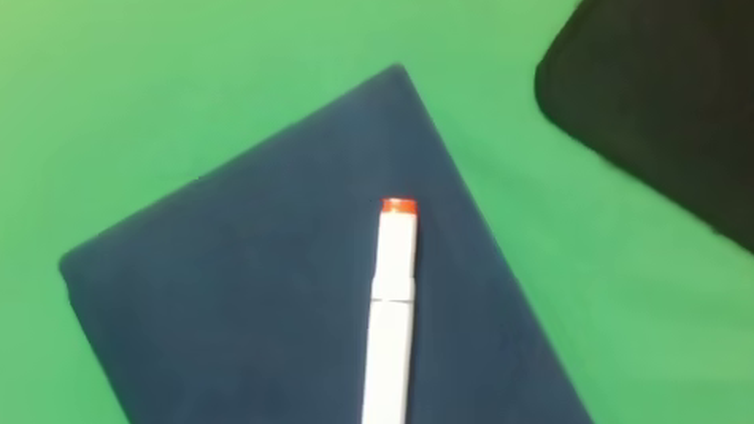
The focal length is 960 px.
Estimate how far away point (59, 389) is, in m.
0.40
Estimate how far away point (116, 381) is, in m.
0.39
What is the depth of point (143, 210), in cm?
39.5
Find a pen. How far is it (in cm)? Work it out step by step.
Position in the image: (384, 410)
Endpoints: (363, 409), (405, 413)
Apparent span = sqrt((405 - 363)^2 + (413 - 409)^2) = 42 px
True span ≈ 1.6 cm
Distance from the camera = focal length * true span / apparent span = 960 * 1.6 / 42 = 36.6 cm
